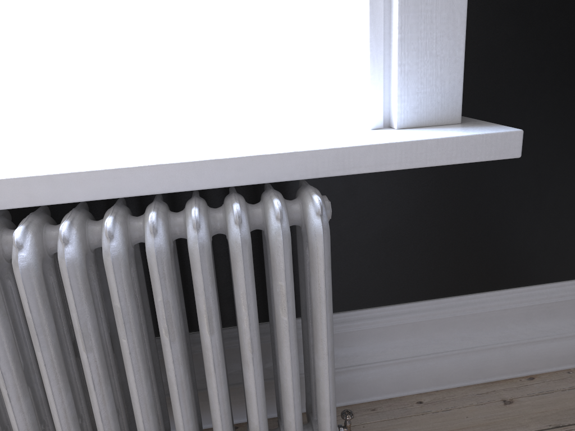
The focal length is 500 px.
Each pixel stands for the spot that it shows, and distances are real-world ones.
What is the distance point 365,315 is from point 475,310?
0.37 meters

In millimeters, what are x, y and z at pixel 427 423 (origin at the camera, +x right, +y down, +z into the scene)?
(435, 617, 1547)

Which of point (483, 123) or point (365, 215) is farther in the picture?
point (365, 215)

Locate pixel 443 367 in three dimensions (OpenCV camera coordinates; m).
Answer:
(0.52, 0.48, 1.67)

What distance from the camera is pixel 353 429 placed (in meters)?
1.54

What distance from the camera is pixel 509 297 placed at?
166 centimetres

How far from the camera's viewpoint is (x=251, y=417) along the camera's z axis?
1194 millimetres

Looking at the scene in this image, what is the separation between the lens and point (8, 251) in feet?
3.47

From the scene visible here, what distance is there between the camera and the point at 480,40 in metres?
1.38

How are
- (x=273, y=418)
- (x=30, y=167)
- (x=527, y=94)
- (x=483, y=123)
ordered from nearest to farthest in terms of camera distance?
1. (x=30, y=167)
2. (x=483, y=123)
3. (x=527, y=94)
4. (x=273, y=418)

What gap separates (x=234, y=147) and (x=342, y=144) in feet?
0.83

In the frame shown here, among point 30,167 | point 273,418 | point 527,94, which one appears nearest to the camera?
point 30,167

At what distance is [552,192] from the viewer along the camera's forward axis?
5.14 feet

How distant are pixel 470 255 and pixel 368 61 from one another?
0.72 meters

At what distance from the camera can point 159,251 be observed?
1.02 m

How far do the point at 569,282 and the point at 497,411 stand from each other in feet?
1.64

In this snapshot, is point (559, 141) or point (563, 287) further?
point (563, 287)

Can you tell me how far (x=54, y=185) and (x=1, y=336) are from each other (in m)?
0.33

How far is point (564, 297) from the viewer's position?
66.2 inches

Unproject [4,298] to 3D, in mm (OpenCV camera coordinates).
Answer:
(-616, 158, 1082)

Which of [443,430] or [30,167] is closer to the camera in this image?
[30,167]

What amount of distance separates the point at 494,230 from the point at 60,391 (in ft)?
4.26

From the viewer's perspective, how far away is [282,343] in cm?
114
